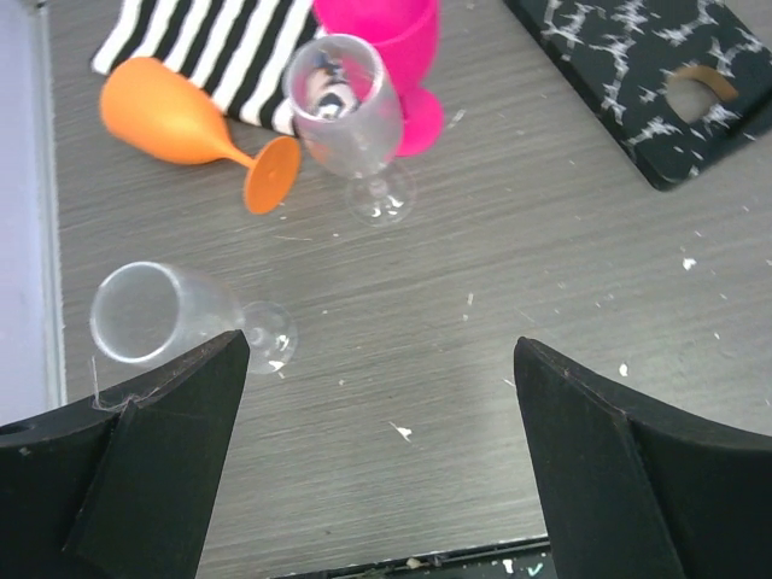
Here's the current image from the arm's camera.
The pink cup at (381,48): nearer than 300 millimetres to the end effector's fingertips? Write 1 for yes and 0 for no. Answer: 1
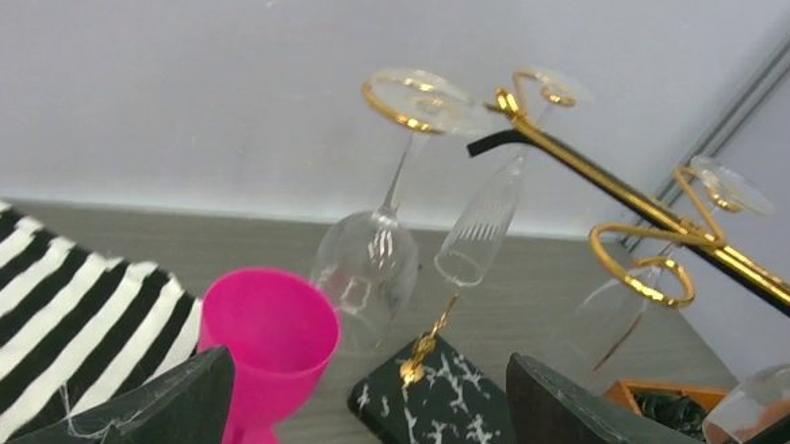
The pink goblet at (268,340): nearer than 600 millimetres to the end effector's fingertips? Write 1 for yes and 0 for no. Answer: 1
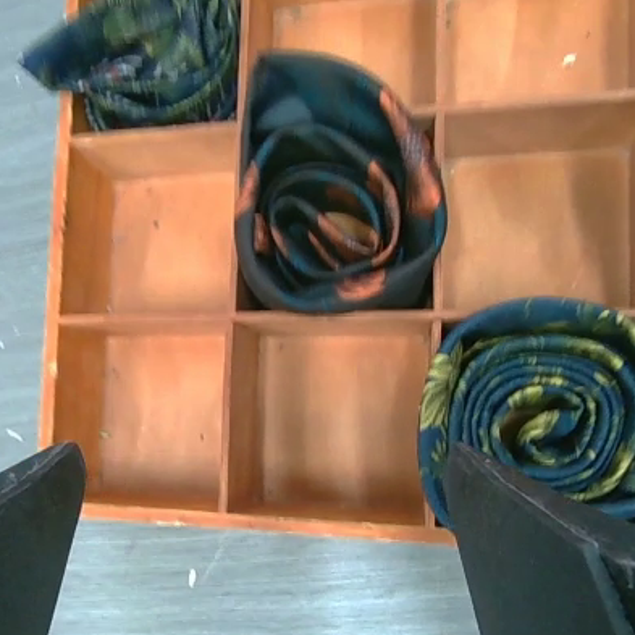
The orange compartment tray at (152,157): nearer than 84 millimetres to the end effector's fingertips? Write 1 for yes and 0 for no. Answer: 0
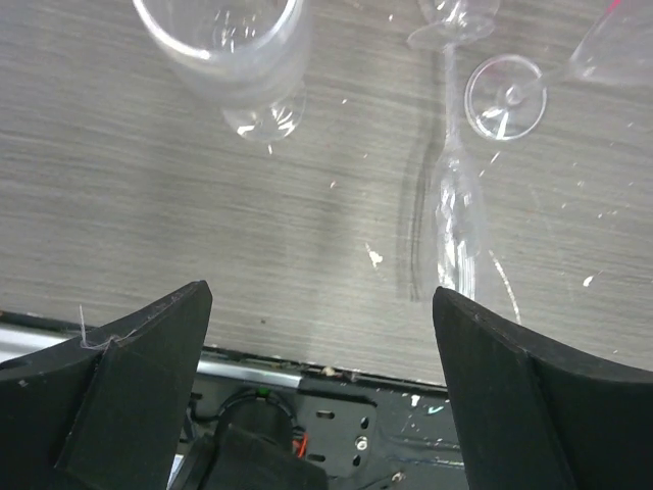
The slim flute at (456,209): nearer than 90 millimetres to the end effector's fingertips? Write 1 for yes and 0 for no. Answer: 0
